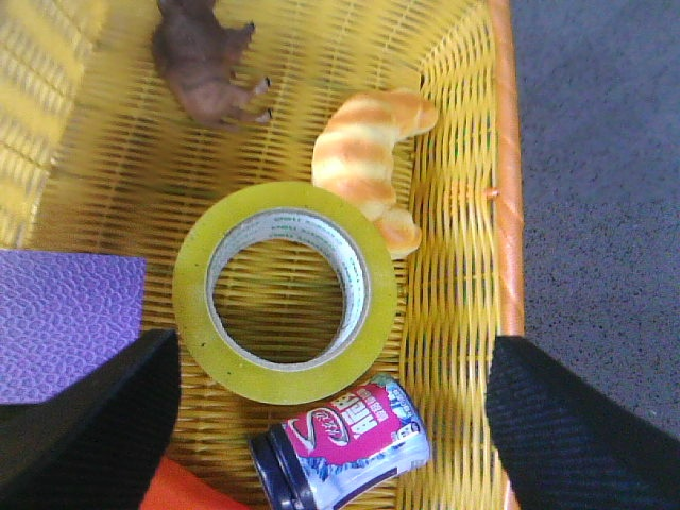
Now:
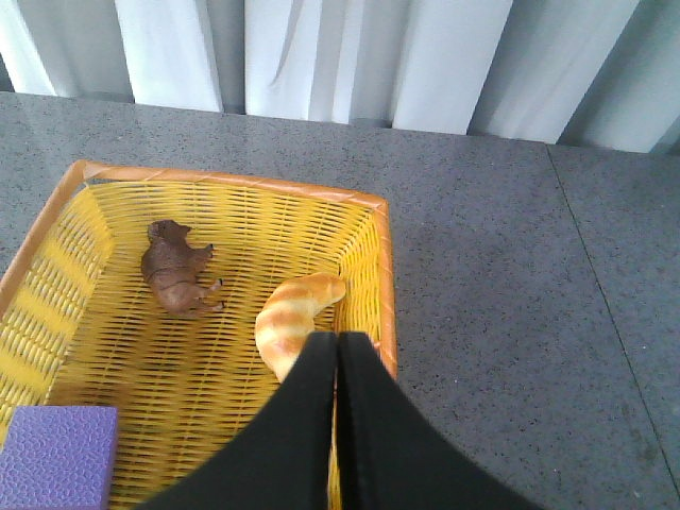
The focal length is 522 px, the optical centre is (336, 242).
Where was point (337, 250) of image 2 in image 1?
[421, 51]
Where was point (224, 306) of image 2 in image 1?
[271, 117]
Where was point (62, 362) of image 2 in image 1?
[48, 175]
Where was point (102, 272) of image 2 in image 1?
[94, 48]
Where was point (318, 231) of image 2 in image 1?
[400, 19]
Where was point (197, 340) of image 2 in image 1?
[235, 159]
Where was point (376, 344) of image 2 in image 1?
[491, 194]
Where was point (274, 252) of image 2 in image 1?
[335, 45]
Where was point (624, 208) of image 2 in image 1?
out of view
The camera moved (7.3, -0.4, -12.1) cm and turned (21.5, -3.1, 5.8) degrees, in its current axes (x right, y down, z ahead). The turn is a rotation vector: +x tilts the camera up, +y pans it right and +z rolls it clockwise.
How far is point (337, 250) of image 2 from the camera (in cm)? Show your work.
Same point in image 1: (421, 51)
Lens distortion: small
With the camera's turn undone = (421, 51) rotated by (-21.5, 3.1, -5.8) degrees = (435, 245)
Parallax in x = 435 - 337 = 98 px
Pixels from centre = 435 - 336 = 99 px
Depth = (focal length * move right - pixels from centre * move ahead) / parallax = (522 * 7.3 - 99 * (-12.1)) / 98 = (3810.6 - (-1197.9)) / 98 = 5008.5 / 98 = 51.1 cm
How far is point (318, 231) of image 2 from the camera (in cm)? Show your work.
Same point in image 1: (400, 19)
Lens distortion: small
With the camera's turn undone = (400, 19) rotated by (-21.5, 3.1, -5.8) degrees = (411, 220)
Parallax in x = 411 - 318 = 93 px
Pixels from centre = 411 - 336 = 75 px
Depth = (focal length * move right - pixels from centre * move ahead) / parallax = (522 * 7.3 - 75 * (-12.1)) / 93 = (3810.6 - (-907.5)) / 93 = 4718.1 / 93 = 50.7 cm
